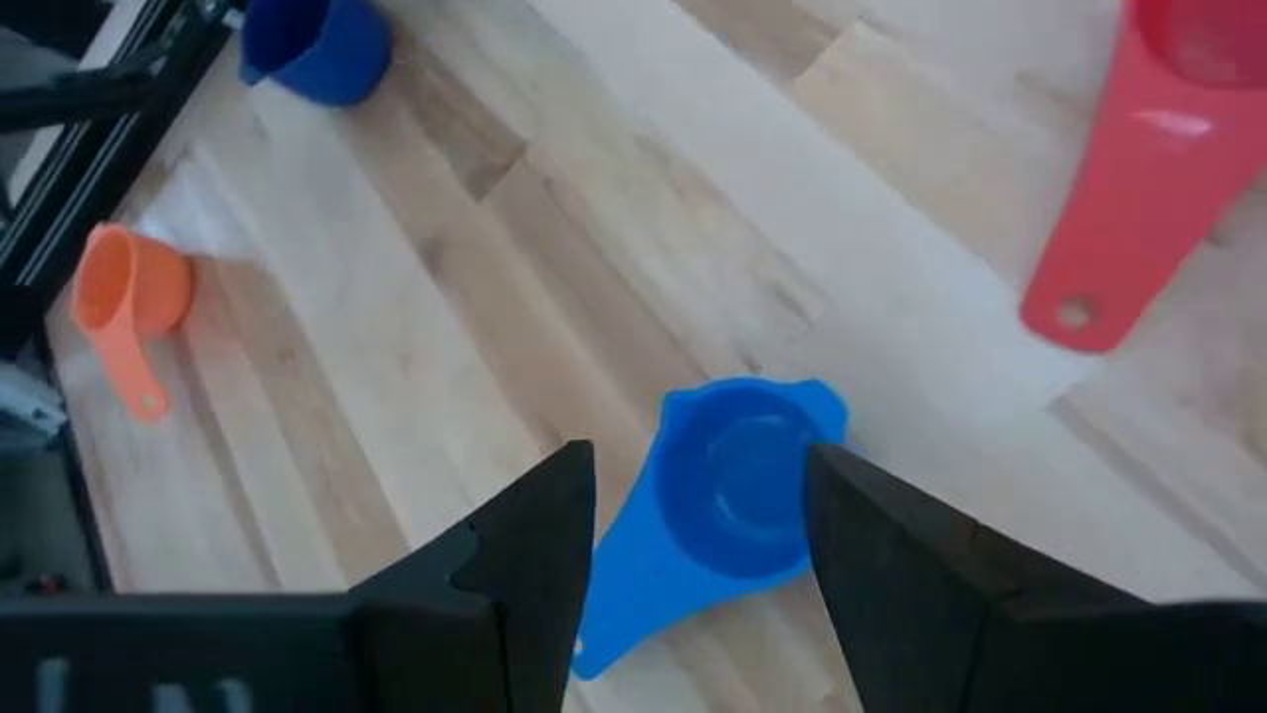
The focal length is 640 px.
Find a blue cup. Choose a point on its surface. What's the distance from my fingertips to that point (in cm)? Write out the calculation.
Where the fingertips would meet: pixel (704, 474), depth ≈ 10.9 cm
Blue cup: pixel (313, 40), depth ≈ 36.8 cm
Ahead = object depth − fingertip depth = 36.8 − 10.9 = 25.9 cm
Right of the fingertips ≈ -20.1 cm
Down from the fingertips ≈ -20.7 cm
Distance = √(ahead² + right² + down²) = √(25.9² + (-20.1)² + (-20.7)²) = 38.8 cm
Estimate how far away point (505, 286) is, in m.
0.305
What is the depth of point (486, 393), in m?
0.301
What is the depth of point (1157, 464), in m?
0.184
